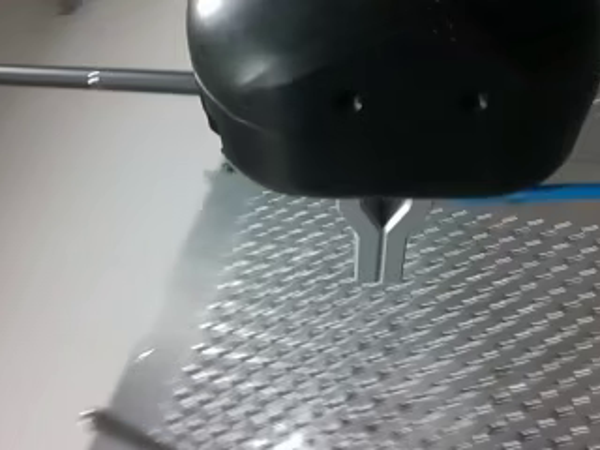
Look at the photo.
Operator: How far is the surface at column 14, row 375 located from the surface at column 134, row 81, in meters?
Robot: 0.394 m.
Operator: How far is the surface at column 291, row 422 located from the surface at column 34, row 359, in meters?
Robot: 0.248 m.
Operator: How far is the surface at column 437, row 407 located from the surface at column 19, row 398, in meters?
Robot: 0.349 m.
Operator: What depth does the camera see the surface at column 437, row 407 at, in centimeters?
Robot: 39.0 cm.
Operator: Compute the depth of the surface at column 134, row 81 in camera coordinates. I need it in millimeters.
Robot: 747 mm.
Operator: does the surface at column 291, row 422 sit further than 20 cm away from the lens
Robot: Yes.
